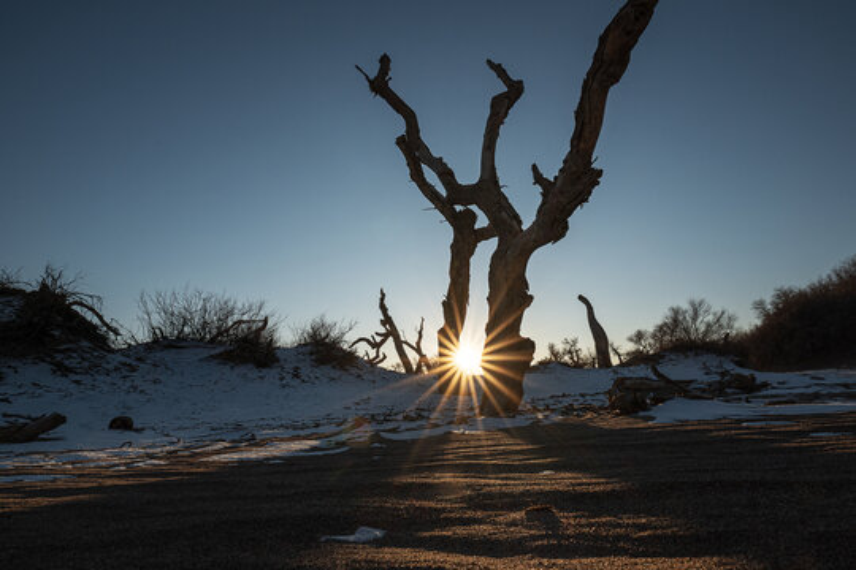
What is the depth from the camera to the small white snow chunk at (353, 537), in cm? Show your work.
Opposite edges: (322, 536), (384, 536)
Real size across the view ~ 18.6 cm
Size in pixels = 384 - 322 = 62 px
Focal length ~ 550 px
Depth = focal length * real size / size in pixels = 550 * 18.6 / 62 = 165.0 cm
